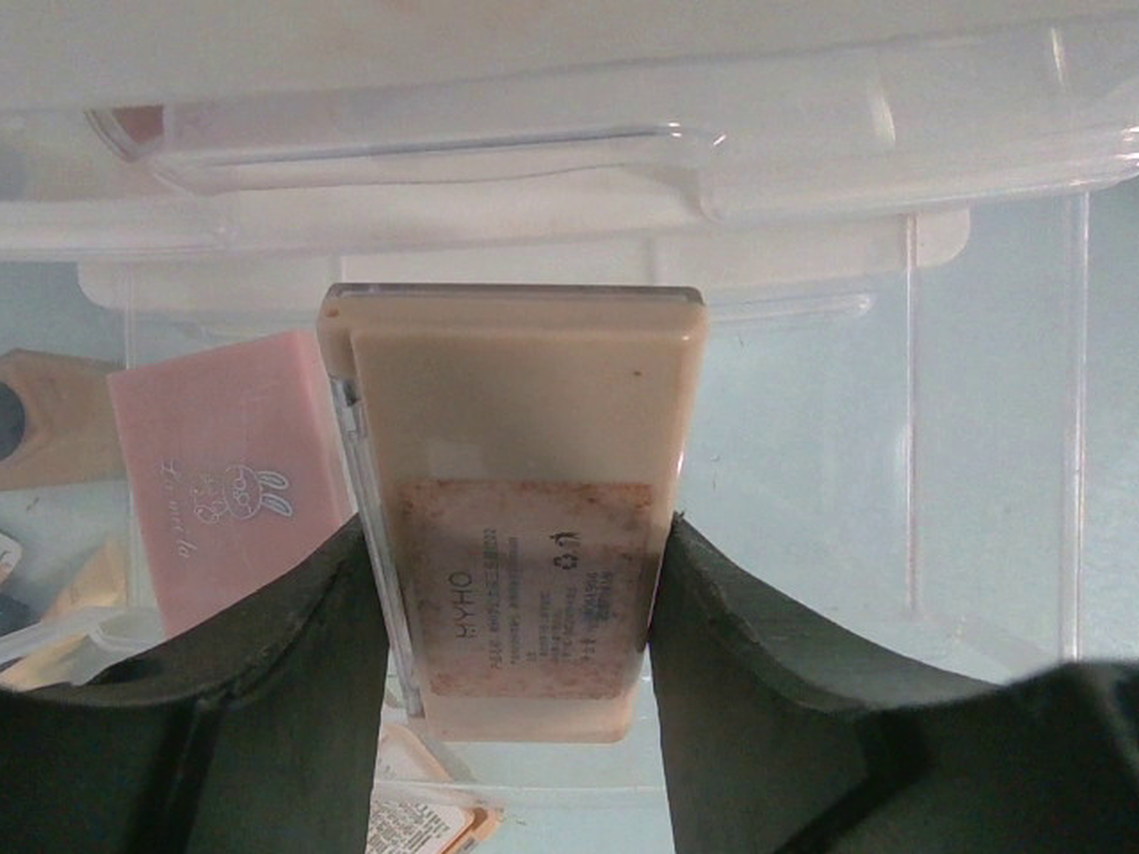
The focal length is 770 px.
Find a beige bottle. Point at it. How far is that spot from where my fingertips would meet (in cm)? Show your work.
Where the fingertips would meet: at (520, 521), depth ≈ 14.9 cm
Beige bottle: at (511, 386), depth ≈ 9.8 cm
Forward = object depth - fingertip depth = 9.8 - 14.9 = -5.1 cm
Right of the fingertips ≈ -0.1 cm
Down from the fingertips ≈ -2.3 cm
Straight-line distance = √(forward² + right² + down²) = √((-5.1)² + (-0.1)² + (-2.3)²) = 5.6 cm
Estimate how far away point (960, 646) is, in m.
0.258
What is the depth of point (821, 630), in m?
0.087
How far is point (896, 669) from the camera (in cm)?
7.2
